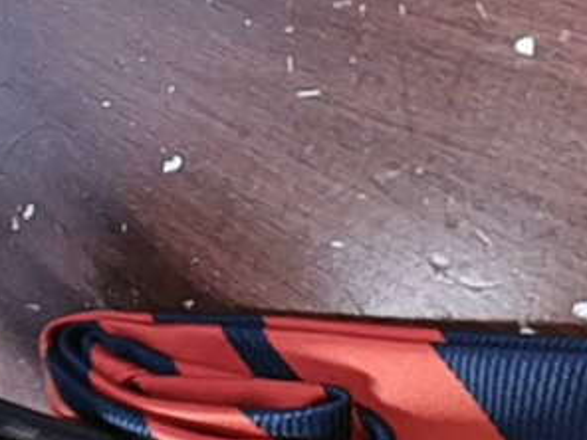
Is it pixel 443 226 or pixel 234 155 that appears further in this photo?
pixel 234 155

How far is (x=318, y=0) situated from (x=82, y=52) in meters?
0.063

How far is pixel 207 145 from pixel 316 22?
0.032 metres

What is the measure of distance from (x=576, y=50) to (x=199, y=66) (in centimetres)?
7.1

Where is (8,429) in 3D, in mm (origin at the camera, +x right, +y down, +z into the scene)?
(-45, 34, 98)

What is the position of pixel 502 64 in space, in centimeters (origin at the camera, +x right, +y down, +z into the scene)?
(3.2, -2.4, 9.9)

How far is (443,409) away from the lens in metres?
0.102

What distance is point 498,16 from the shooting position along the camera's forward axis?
9.8 centimetres

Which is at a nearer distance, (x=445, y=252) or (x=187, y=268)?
(x=445, y=252)

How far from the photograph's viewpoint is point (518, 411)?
0.312 ft

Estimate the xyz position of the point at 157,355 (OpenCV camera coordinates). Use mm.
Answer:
(-26, 26, 128)

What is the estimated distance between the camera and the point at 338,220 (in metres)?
0.116

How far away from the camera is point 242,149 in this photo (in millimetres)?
125

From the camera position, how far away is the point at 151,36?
13.6 centimetres

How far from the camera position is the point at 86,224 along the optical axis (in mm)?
150

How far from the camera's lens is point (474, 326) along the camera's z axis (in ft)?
0.344

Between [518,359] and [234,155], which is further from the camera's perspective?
[234,155]

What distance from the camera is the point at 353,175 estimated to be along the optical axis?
0.114m

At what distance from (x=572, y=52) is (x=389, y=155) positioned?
3.4 cm

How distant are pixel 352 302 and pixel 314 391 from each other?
0.017 metres

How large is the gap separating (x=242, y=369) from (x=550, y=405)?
0.055m
